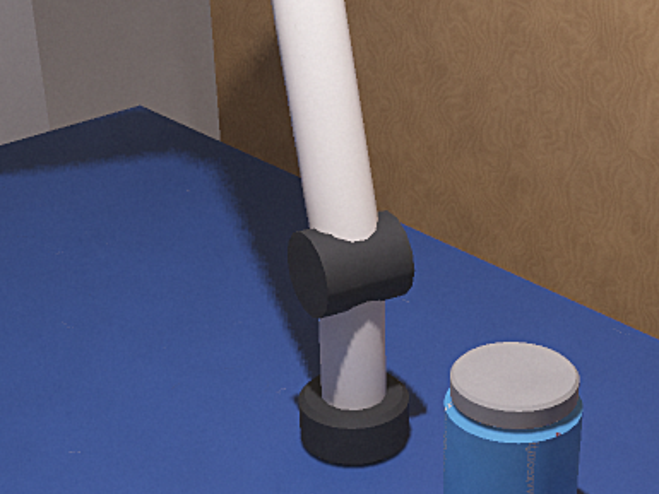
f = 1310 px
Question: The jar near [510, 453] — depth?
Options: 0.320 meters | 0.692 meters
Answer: 0.692 meters

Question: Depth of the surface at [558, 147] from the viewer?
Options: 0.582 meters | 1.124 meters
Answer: 1.124 meters

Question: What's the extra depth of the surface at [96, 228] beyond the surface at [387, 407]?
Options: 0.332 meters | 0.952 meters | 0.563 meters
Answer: 0.332 meters

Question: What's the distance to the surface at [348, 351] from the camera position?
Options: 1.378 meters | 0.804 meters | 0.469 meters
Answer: 0.804 meters

